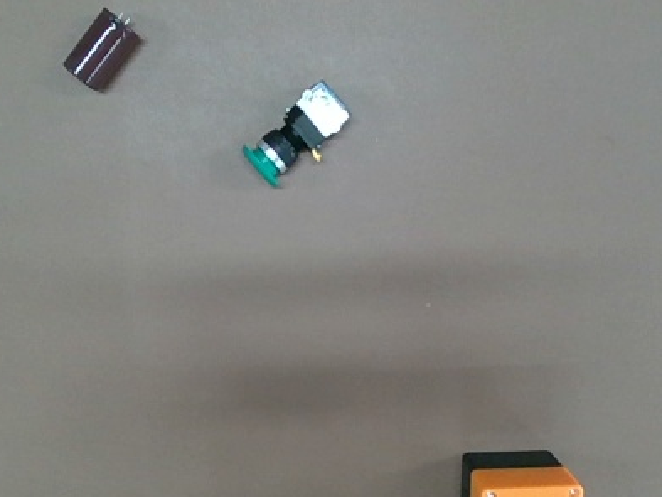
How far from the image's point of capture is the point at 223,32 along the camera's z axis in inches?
19.27

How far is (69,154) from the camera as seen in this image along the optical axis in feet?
1.631

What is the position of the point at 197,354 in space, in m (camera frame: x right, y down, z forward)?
(-0.108, 0.087, 0.522)

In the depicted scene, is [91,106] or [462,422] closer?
[91,106]

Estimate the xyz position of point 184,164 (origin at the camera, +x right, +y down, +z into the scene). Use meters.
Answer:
(-0.113, -0.064, 0.501)

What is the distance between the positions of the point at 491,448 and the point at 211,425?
0.235 m

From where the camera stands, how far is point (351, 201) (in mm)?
510

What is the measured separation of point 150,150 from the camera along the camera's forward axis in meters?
0.499

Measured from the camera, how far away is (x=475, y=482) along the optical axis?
0.504m

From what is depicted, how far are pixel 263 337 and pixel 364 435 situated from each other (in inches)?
4.68

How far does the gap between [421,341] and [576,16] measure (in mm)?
269

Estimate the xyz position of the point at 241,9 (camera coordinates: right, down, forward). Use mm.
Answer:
(-66, -174, 488)

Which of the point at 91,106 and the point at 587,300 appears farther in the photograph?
the point at 587,300

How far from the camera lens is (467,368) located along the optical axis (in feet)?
1.747

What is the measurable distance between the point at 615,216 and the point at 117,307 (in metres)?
0.400

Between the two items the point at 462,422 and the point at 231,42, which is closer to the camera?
the point at 231,42

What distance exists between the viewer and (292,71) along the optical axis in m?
0.495

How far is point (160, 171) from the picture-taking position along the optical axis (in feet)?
1.645

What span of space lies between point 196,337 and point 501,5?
1.122ft

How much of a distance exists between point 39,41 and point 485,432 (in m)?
0.466

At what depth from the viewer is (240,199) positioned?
507 mm
